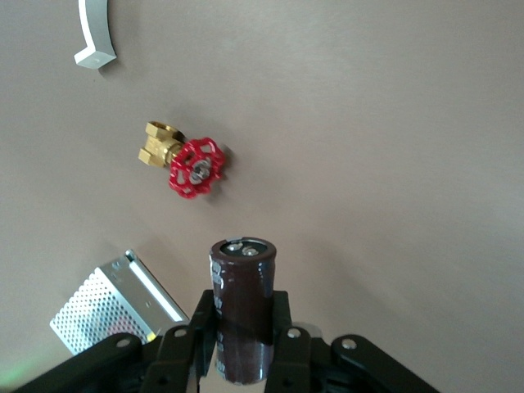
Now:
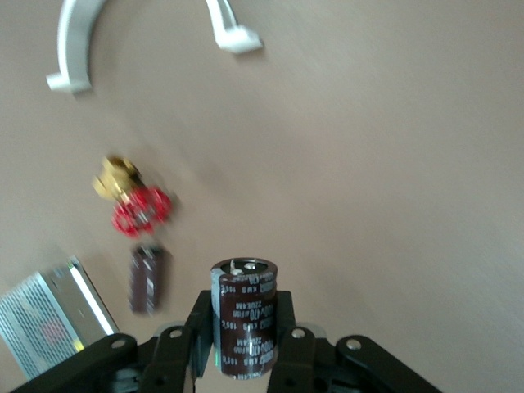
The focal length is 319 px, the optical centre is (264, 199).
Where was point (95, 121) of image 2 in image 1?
[127, 93]
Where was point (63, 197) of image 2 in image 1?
[106, 186]
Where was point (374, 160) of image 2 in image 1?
[450, 40]
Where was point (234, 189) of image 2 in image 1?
[291, 121]
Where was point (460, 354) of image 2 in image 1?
out of view
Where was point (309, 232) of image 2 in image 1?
[387, 145]
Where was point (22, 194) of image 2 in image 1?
[64, 195]
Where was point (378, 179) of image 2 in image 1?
[459, 60]
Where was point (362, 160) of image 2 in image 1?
[435, 43]
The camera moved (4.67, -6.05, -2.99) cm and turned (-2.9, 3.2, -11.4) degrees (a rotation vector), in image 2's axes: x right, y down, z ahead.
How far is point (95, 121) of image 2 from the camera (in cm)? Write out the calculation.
In image 1: (127, 93)
Lens distortion: small
Without the rotation = (127, 93) rotated by (2.9, -3.2, 11.4) degrees = (129, 44)
Disparity in y = 44 − 121 = -77 px
Pixels from centre = 44 − 199 = -155 px
Depth = (focal length × move down − pixels from centre × move ahead) ÷ disparity = (319 × (-6.05) − (-155) × (-2.99)) ÷ (-77) = (-1929.95 − 463.45) ÷ (-77) = -2393.4 ÷ (-77) = 31.1 cm
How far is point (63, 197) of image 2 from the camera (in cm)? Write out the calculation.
In image 1: (106, 186)
Lens distortion: small
Without the rotation = (106, 186) rotated by (2.9, -3.2, 11.4) degrees = (90, 135)
Disparity in y = 135 − 197 = -62 px
Pixels from centre = 135 − 199 = -64 px
Depth = (focal length × move down − pixels from centre × move ahead) ÷ disparity = (319 × (-6.05) − (-64) × (-2.99)) ÷ (-62) = (-1929.95 − 191.36) ÷ (-62) = -2121.31 ÷ (-62) = 34.2 cm
